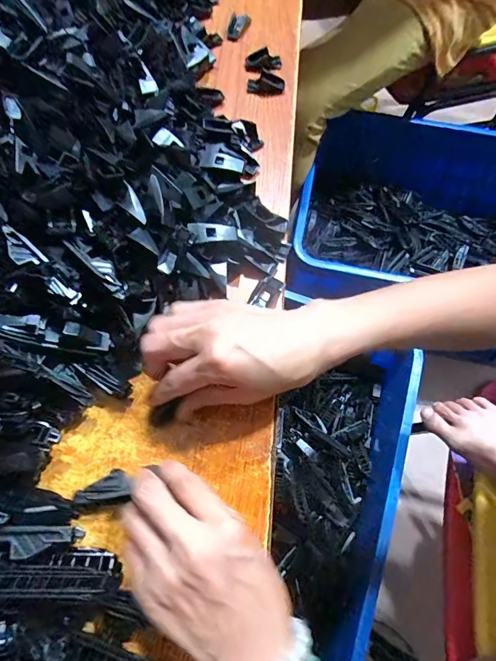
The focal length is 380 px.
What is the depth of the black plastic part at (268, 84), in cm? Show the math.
Edge pixels: (247, 81), (284, 87)
Physical size ≈ 4.2 cm
Apparent size = sqrt((284 - 247)^2 + (87 - 81)^2) = 37 px
Depth = focal length * physical size / apparent size = 380 * 4.2 / 37 = 43.1 cm
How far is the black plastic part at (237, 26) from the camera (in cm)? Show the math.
Edge pixels: (234, 13), (234, 41)
Physical size ≈ 3.4 cm
Apparent size = 41 - 13 = 28 px
Depth = focal length * physical size / apparent size = 380 * 3.4 / 28 = 46.1 cm
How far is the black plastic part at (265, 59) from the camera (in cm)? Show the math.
Edge pixels: (244, 65), (282, 62)
Physical size ≈ 4.4 cm
Apparent size = sqrt((282 - 244)^2 + (65 - 62)^2) = 38 px
Depth = focal length * physical size / apparent size = 380 * 4.4 / 38 = 44.0 cm
